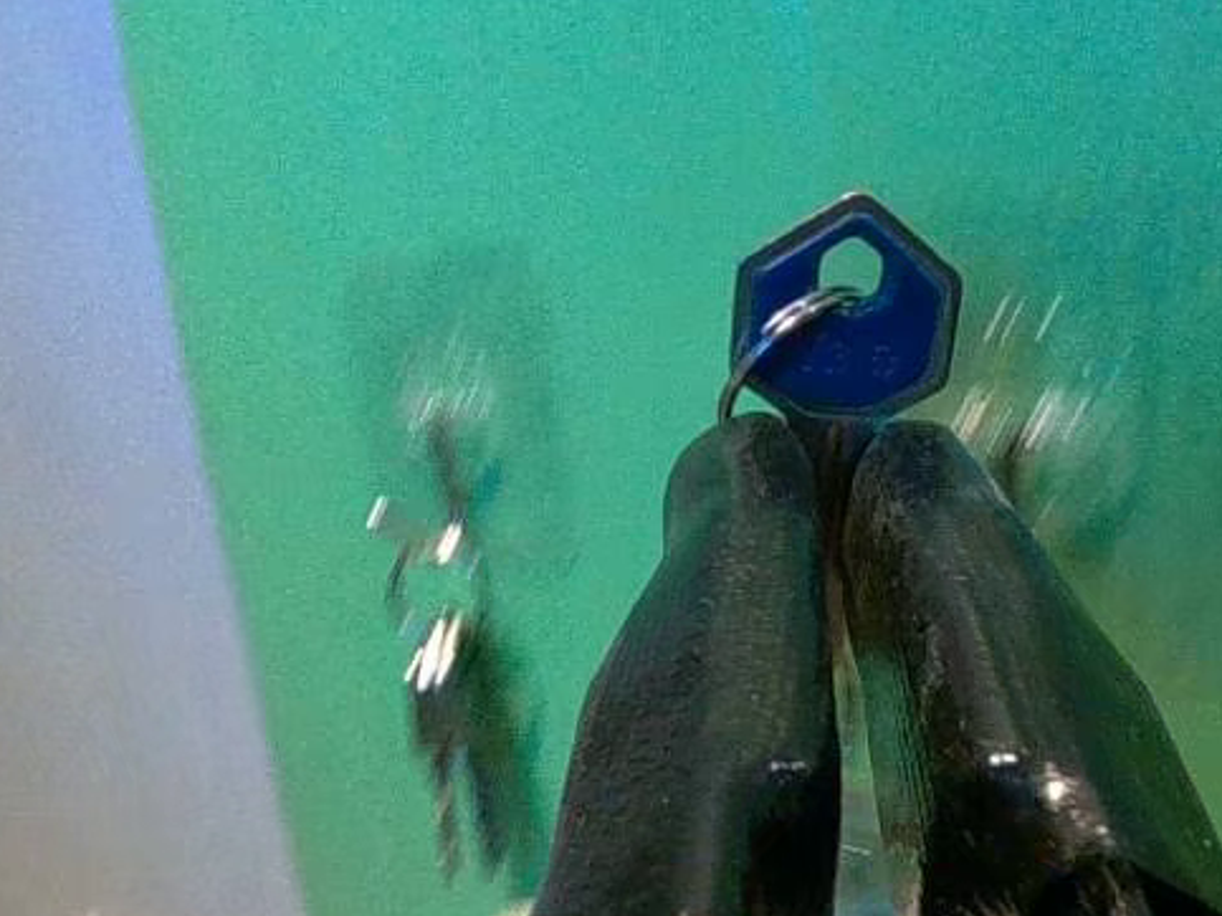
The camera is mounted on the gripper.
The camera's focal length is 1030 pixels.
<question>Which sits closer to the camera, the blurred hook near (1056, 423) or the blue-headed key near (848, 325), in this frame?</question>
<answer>the blue-headed key</answer>
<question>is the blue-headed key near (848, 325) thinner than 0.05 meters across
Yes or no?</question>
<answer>yes</answer>
